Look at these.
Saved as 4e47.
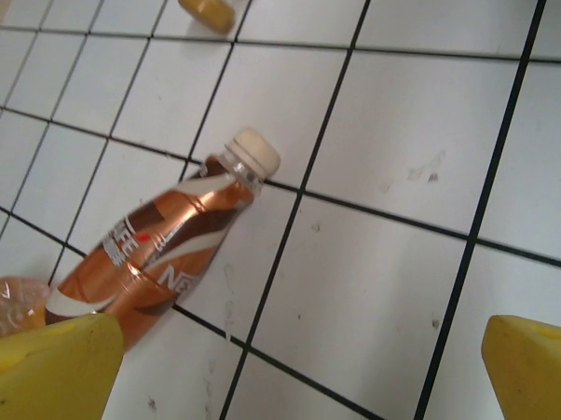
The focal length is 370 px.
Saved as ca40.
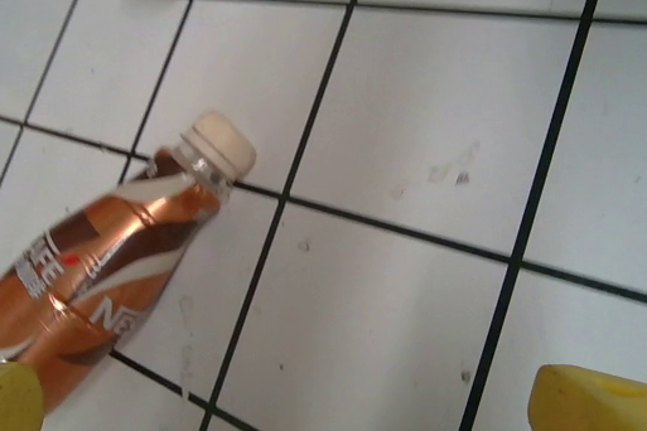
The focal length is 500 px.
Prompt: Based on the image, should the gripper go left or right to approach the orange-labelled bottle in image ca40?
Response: left

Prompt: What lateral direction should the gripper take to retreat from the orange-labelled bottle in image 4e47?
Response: right

